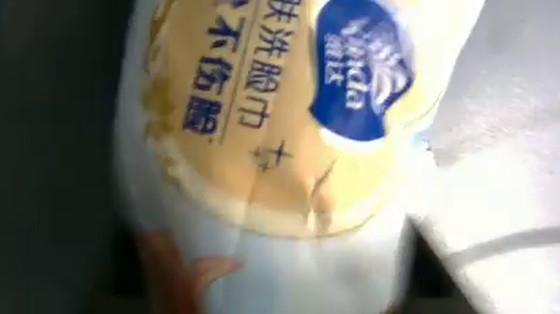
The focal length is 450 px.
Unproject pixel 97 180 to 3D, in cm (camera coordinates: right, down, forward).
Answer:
(-8.2, 1.0, 19.1)

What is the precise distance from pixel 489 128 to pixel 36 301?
8.05 inches

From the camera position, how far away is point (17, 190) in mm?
189

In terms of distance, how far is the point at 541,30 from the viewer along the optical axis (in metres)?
0.173

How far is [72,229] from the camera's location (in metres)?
0.192

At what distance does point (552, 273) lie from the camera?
17.5 cm

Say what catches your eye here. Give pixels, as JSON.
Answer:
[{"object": "pack", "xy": [294, 105]}]

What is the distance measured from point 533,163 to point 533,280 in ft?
0.142

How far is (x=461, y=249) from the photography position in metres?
0.176

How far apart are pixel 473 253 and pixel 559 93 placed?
0.064m

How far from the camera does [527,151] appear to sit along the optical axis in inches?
6.83

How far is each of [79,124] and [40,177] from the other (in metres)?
0.030

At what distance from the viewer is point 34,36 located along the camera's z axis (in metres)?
0.185

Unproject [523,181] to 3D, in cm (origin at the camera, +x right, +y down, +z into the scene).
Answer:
(8.7, 0.9, 17.4)

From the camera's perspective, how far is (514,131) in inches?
6.83
